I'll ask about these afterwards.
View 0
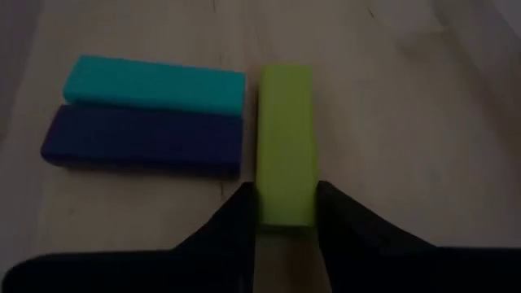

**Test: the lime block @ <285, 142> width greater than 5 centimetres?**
Nope.

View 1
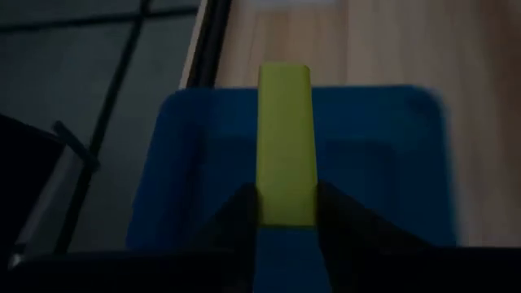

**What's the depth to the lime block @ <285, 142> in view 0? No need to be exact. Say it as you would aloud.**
Ten centimetres.

